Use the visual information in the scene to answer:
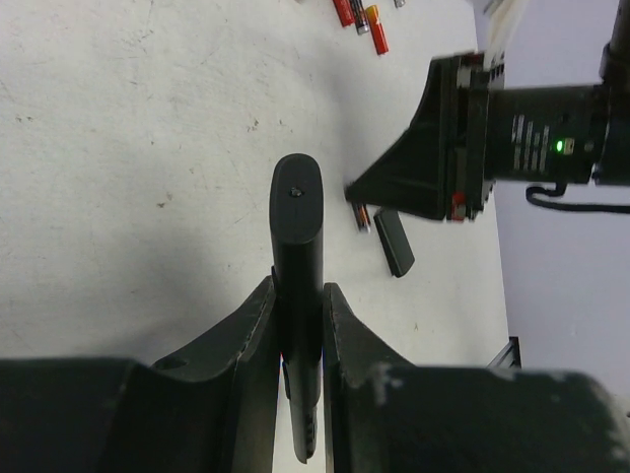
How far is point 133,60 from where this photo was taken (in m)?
0.178

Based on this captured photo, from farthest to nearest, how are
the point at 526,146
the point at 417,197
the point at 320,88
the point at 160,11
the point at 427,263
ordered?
the point at 427,263, the point at 320,88, the point at 417,197, the point at 526,146, the point at 160,11

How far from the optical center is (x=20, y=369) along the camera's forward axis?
34mm

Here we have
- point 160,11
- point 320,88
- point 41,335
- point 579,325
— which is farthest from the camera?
point 579,325

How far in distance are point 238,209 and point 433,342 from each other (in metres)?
0.300

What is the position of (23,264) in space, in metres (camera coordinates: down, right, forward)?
(0.010, -0.101, 0.136)

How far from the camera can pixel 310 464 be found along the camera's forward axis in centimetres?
24.7

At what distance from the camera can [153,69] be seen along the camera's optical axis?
18.6cm

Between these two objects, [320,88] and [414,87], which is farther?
[414,87]

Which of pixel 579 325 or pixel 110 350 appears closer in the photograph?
pixel 110 350

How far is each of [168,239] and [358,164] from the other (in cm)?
19.4

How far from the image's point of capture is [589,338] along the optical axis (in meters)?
0.677

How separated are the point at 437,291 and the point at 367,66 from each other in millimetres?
253

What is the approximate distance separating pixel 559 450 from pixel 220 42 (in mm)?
241

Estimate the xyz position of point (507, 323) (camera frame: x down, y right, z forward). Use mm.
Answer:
(165, 366, 750)

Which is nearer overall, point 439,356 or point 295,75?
point 295,75

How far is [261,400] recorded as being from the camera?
0.285 feet

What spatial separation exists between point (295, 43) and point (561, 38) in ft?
2.146

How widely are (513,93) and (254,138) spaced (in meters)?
0.153

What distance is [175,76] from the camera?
19.6 cm

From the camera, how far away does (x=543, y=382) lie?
0.033 meters

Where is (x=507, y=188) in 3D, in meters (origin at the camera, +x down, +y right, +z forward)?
(-0.091, 0.364, 0.750)

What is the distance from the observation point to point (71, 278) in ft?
0.487
